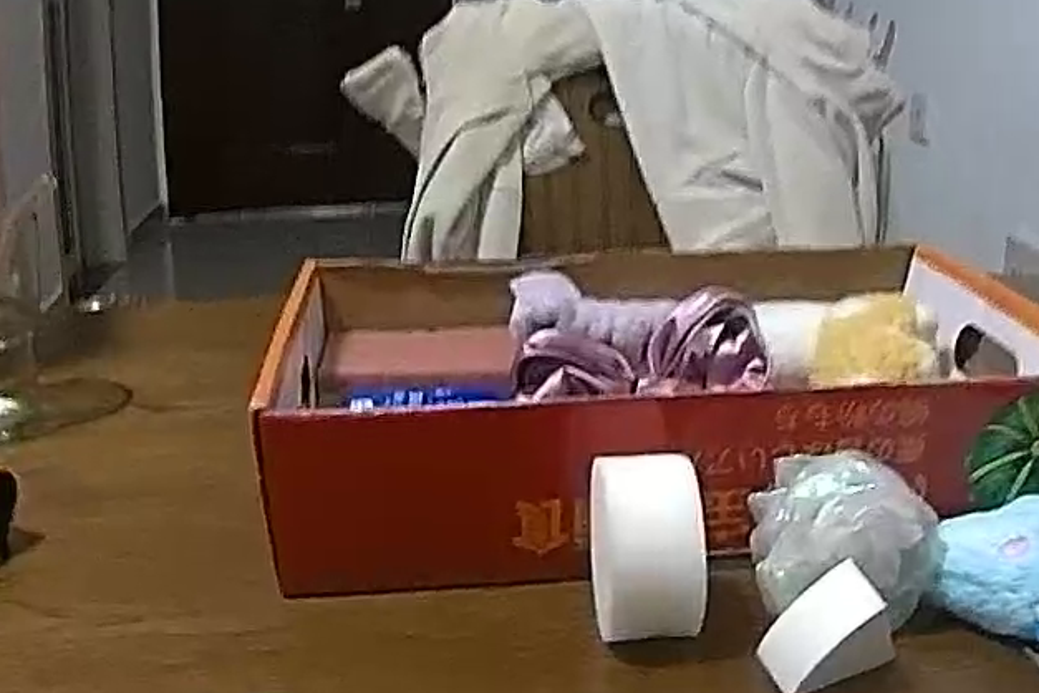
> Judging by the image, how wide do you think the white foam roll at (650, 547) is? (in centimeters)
3.6 cm.
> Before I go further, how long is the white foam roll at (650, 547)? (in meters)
0.059 m.
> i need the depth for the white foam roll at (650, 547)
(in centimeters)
37.6 cm.
